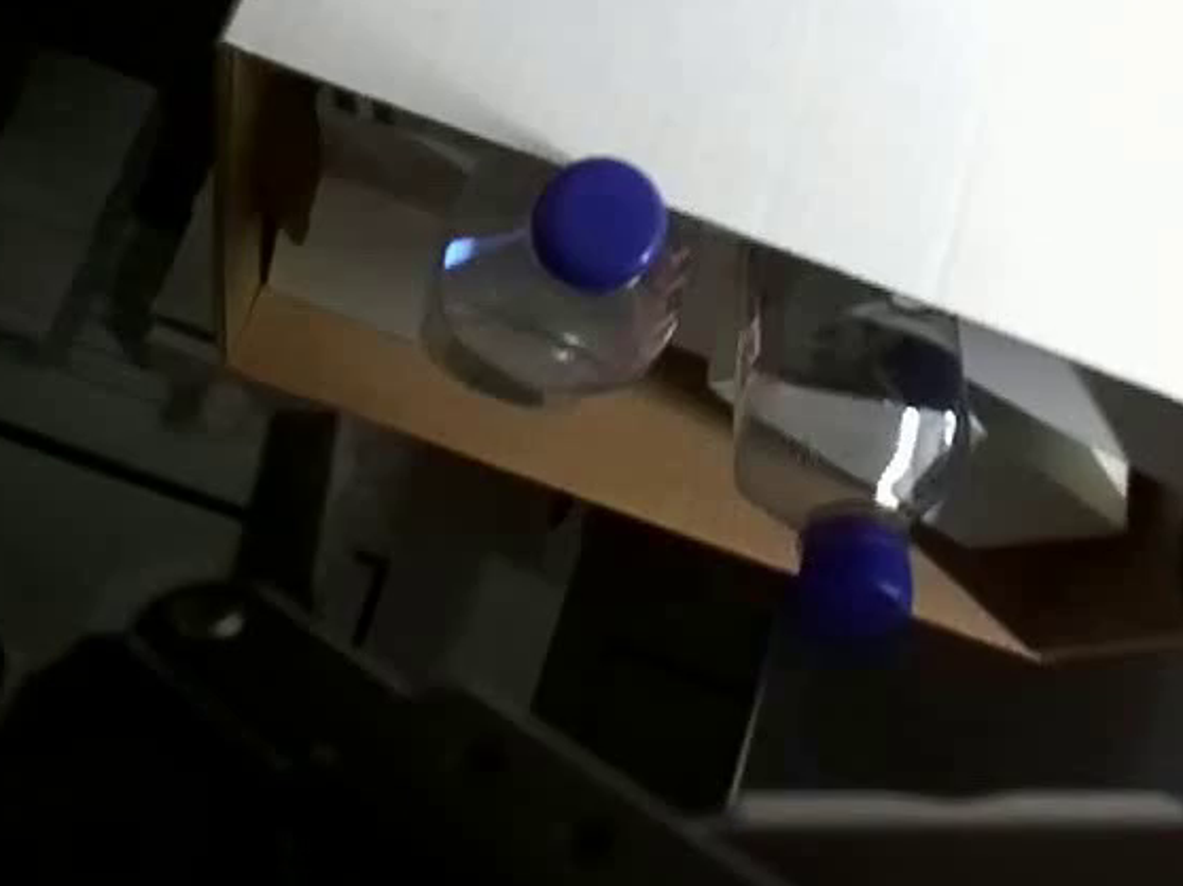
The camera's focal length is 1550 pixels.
Can you tell how far the blue cap seen at <596, 204> is from the camera?
(A) 173 mm (B) 344 mm
Answer: (B) 344 mm
open gripper how much for the blue cap seen at <596, 204>?
(A) 7 mm (B) 14 mm (C) 30 mm (D) 3 mm
Answer: (C) 30 mm
